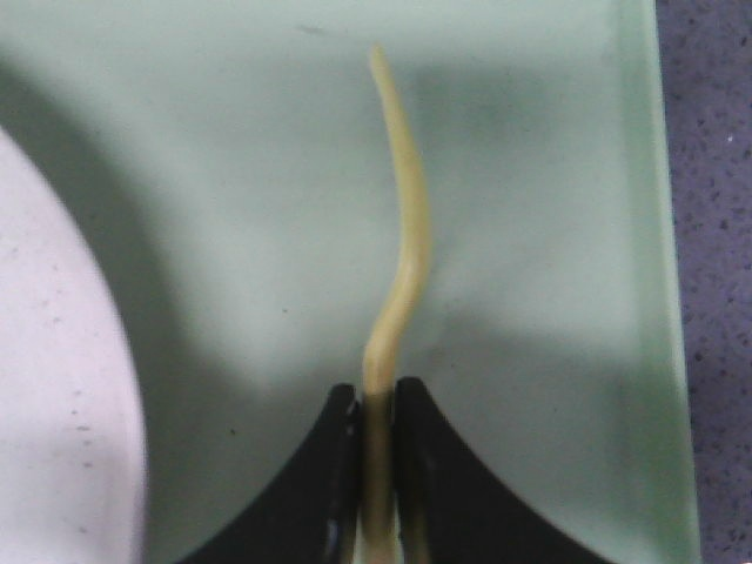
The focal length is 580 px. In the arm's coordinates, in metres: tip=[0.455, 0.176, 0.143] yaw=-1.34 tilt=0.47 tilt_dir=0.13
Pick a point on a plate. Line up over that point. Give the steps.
Plate: pixel (207, 135)
Where the gripper would land: (387, 427)
Offset right in the image ≈ -0.041 m
Offset up in the image ≈ 0.067 m
Image right, in the arm's axes = (cos(yaw), sin(yaw)) = (cos(-1.34), sin(-1.34)) = (0.229, -0.973)
Image up, in the arm's axes = (-sin(yaw), cos(yaw)) = (0.973, 0.229)
Move = offset right × image right + offset up × image up = -0.041 × (0.229, -0.973) + 0.067 × (0.973, 0.229) = (0.056, 0.055) m
Goal = tip + move = (0.455, 0.176) + (0.056, 0.055) = (0.511, 0.231) m
Distance to move = √(0.056² + 0.055²) = 0.078 m
Lined up to begin with (within 0.02 m)? 0.078 ≥ 0.02, so no
